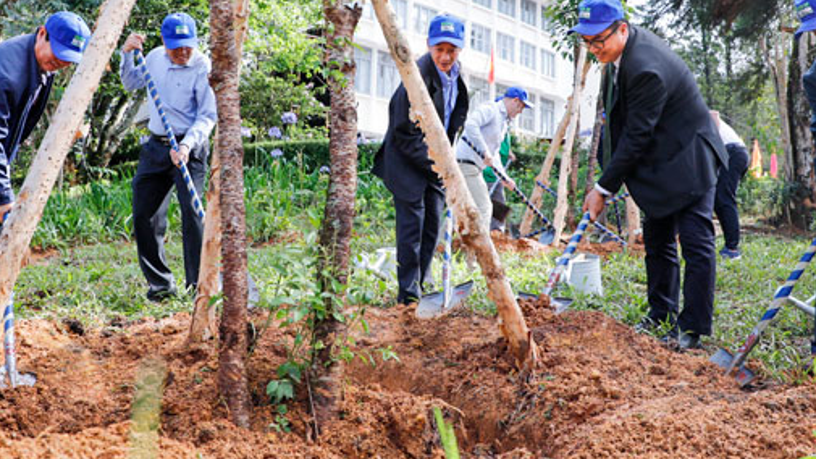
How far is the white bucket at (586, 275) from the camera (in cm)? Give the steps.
Endpoints: (584, 253), (584, 295)
Actual size ~ 29.0 cm
Size in pixels = 295 - 253 = 42 px
Focal length ~ 750 px
Depth = focal length * actual size / size in pixels = 750 * 29.0 / 42 = 517.9 cm
